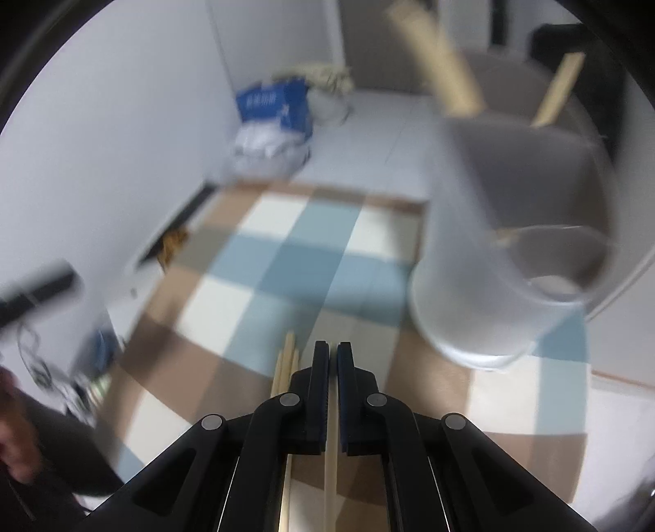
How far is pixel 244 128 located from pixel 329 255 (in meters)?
1.142

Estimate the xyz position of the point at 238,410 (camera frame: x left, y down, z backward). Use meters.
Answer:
(0.068, 0.091, -0.156)

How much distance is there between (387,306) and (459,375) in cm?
7.7

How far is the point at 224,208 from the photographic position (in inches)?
11.19

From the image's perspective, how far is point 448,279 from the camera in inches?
4.97

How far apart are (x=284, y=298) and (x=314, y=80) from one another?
1.398m

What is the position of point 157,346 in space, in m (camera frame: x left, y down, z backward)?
(0.163, 0.058, -0.188)

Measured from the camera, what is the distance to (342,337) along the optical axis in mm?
182

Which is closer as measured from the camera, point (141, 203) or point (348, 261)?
point (348, 261)

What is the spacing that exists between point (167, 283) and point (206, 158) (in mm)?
1012

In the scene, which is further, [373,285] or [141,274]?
[141,274]

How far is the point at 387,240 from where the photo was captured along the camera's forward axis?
22.9 centimetres

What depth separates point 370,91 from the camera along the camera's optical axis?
1797 millimetres

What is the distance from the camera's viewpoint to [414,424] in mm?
65

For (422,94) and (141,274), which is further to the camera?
(422,94)

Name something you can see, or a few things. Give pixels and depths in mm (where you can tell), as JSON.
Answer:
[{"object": "single wooden chopstick", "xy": [330, 471]}, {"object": "tall white utensil holder", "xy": [491, 295], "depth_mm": 101}, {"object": "checked tablecloth", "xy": [262, 262], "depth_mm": 230}]

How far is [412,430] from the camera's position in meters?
0.062

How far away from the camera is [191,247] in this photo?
253 mm
